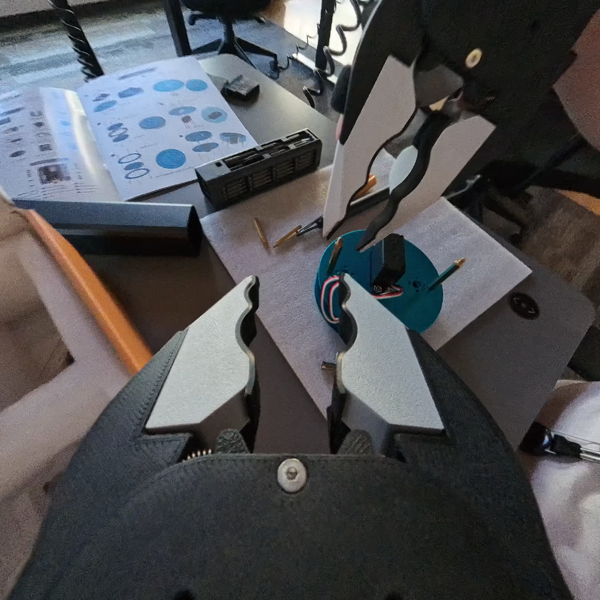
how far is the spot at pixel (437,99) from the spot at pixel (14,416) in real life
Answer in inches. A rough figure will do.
That's roughly 12 in.
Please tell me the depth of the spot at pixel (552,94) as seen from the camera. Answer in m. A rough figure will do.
About 1.03 m from the camera.
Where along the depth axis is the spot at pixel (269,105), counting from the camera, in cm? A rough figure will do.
Its depth is about 44 cm.
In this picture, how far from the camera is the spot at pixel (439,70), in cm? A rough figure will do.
It's about 13 cm away.
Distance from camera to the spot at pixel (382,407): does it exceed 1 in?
Yes.
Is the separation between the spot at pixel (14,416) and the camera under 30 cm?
Yes.
